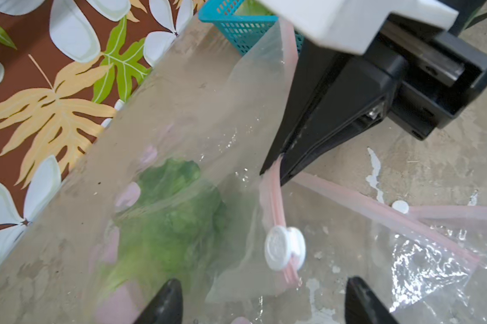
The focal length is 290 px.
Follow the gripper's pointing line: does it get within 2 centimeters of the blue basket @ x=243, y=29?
No.
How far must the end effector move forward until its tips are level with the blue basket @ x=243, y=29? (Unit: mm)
426 millimeters forward.
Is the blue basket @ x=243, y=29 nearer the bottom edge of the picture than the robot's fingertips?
No.
